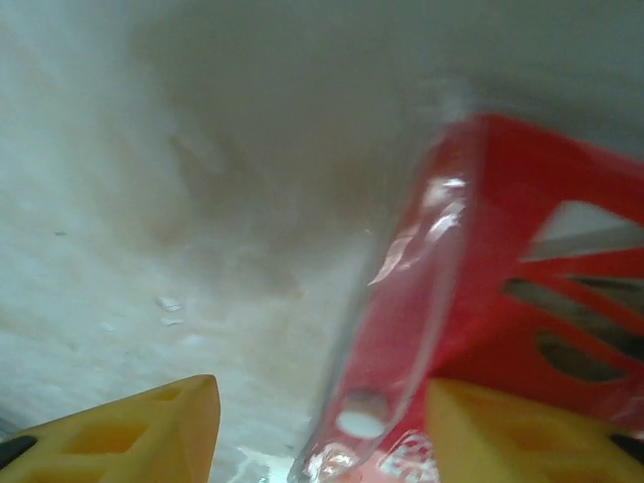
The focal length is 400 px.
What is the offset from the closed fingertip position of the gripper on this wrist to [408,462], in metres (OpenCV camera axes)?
(0.024, 0.028, 0.021)

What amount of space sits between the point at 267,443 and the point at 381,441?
7.4 cm

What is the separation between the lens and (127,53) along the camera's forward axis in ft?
0.218

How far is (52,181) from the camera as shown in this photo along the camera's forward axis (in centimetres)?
9.9

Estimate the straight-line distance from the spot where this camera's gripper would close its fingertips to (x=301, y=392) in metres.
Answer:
0.034

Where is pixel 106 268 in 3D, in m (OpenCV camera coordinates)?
(-0.065, 0.007, 0.118)

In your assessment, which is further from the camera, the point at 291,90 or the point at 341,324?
the point at 341,324

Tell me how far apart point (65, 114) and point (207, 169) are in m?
0.034

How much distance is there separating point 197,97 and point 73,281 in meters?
0.098

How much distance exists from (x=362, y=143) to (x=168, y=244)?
6.0 cm

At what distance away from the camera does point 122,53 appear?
6.7 cm

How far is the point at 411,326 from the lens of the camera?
3.27 inches

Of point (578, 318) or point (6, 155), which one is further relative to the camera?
point (6, 155)

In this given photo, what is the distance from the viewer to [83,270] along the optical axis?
125 millimetres

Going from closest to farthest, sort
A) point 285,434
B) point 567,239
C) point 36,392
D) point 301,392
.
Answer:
point 567,239 < point 301,392 < point 285,434 < point 36,392

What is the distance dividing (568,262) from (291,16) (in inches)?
2.19

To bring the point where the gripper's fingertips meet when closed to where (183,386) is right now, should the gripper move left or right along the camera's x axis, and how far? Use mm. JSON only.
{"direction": "left", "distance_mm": 29}

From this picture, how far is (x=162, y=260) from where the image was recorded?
10.4 centimetres

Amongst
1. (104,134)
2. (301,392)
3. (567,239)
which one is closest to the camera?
(567,239)

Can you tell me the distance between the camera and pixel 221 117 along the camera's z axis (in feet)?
0.223

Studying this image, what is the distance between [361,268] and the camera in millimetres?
80

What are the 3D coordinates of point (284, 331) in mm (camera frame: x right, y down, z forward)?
(-10, 23, 105)

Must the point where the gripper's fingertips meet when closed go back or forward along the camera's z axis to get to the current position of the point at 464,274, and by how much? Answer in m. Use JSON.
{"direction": "back", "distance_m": 0.023}

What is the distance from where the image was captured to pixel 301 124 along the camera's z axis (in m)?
0.063

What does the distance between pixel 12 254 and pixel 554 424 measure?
0.166m

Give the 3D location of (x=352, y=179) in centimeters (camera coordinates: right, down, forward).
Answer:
(0.5, -1.1, 6.7)

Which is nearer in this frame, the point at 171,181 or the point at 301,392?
the point at 171,181
